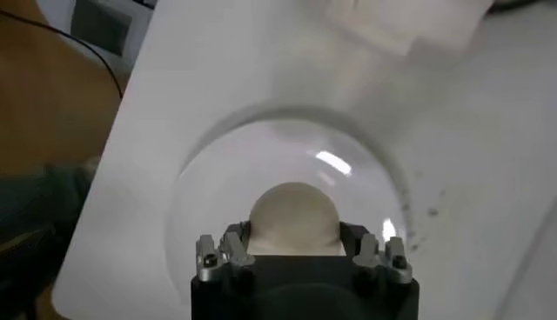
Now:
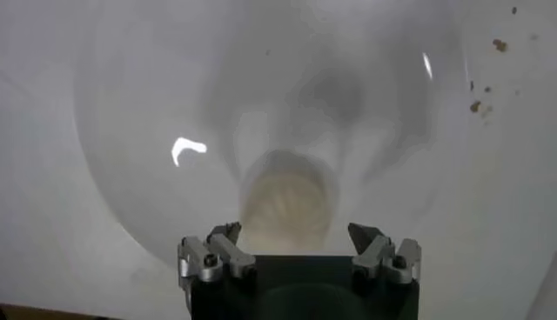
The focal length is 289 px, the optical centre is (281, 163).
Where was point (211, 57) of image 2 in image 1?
[249, 195]
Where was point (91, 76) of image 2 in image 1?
[178, 200]
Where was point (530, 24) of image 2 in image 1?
[454, 202]
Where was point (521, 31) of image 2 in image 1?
[448, 205]
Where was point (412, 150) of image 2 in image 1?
hidden
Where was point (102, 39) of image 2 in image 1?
[189, 181]
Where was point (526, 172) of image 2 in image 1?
[450, 296]
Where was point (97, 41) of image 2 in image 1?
[186, 181]
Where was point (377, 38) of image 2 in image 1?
[352, 199]
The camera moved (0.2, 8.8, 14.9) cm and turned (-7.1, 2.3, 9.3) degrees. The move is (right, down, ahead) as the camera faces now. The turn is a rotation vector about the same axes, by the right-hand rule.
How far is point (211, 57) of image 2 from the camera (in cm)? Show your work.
Match in image 1: (249, 195)
Lens distortion: small
With the camera's turn undone = (249, 195) rotated by (7.1, -2.3, -9.3) degrees = (240, 165)
Parallax in y = 165 - 57 = 108 px
Pixels from centre = 165 - 163 = 2 px
Depth = (focal length × move down - pixels from centre × move ahead) / parallax = (289 × 8.8 - 2 × 14.9) / 108 = (2543.2 - 29.8) / 108 = 2513.4 / 108 = 23.3 cm
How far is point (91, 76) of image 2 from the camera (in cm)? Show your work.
Match in image 1: (178, 200)
Lens distortion: small
With the camera's turn undone = (178, 200) rotated by (7.1, -2.3, -9.3) degrees = (171, 182)
Parallax in y = 182 - 76 = 106 px
Pixels from centre = 182 - 163 = 19 px
Depth = (focal length × move down - pixels from centre × move ahead) / parallax = (289 × 8.8 - 19 × 14.9) / 106 = (2543.2 - 283.1) / 106 = 2260.1 / 106 = 21.3 cm
